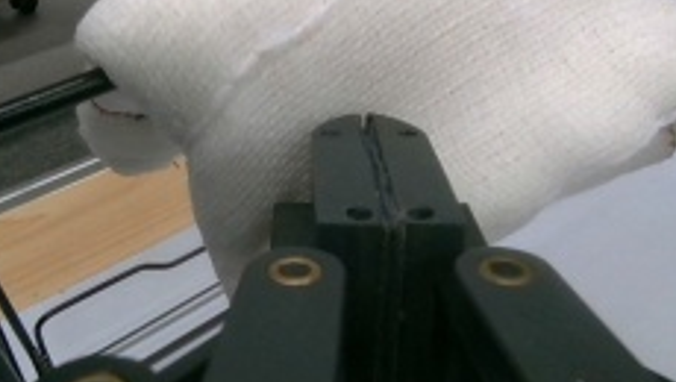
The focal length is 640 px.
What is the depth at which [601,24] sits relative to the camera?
0.349 feet

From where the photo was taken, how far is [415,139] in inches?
3.64

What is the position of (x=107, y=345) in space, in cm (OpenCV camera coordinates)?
(-12.6, 8.3, 34.6)

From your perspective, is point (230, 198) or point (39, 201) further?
point (39, 201)

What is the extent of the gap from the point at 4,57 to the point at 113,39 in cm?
162.3

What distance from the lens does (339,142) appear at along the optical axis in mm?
89

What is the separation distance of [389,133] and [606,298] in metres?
0.35

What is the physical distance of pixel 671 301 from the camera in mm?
398

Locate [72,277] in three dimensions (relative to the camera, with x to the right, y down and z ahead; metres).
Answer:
(-0.166, 0.054, 0.392)

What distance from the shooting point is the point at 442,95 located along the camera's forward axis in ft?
0.33

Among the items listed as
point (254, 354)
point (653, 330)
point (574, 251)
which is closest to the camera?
point (254, 354)

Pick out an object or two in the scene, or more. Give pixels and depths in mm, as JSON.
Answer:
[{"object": "fabric", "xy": [433, 36], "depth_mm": 98}]

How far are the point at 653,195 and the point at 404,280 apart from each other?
0.43 m

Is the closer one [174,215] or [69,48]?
[174,215]

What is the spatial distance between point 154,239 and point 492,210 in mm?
347

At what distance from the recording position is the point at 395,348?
8.0cm

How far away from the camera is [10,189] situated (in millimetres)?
1201

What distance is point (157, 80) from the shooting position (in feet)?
0.27
